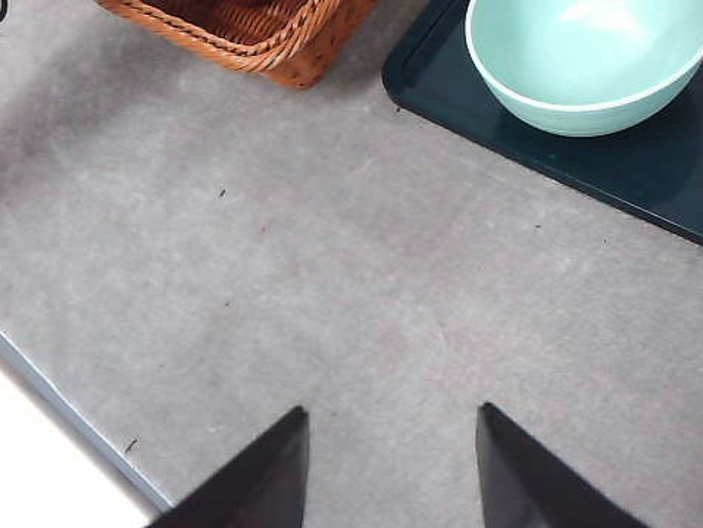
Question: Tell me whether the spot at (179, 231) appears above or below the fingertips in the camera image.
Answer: Above

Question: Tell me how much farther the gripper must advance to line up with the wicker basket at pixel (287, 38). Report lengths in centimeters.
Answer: Approx. 28.5 centimetres

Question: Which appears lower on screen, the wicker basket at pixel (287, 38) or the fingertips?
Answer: The fingertips

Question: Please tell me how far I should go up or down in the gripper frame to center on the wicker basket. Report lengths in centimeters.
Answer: 5.8 centimetres up

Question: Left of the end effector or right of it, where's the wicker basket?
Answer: Left

